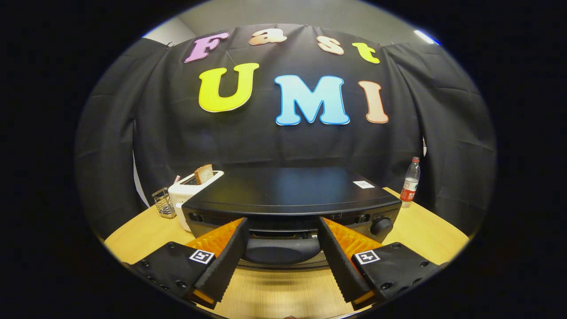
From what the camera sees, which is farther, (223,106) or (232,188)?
(223,106)

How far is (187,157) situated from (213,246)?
0.64 meters

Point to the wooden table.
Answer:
(425, 230)

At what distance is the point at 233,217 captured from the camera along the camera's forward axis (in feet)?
0.49

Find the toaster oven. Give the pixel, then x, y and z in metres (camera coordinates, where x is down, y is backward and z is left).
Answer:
[290,190], at (0.052, -0.218, -0.004)

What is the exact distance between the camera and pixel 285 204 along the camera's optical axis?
0.17m

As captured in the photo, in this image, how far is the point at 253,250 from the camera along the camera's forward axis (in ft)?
0.36

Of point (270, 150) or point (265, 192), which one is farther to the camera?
point (270, 150)

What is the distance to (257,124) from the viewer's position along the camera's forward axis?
571 mm

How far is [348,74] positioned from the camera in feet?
1.85

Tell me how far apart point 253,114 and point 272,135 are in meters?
0.14

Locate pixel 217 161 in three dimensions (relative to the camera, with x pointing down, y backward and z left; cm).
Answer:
(0.1, -57.7, 30.8)

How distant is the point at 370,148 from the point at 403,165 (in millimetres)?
280

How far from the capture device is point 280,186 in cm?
23.6

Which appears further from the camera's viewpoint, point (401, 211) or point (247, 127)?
point (247, 127)

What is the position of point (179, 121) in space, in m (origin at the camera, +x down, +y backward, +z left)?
(-0.225, -0.513, 0.522)

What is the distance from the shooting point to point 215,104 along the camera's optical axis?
0.53m

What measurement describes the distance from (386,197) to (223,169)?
599 mm

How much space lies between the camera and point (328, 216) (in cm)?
14.7
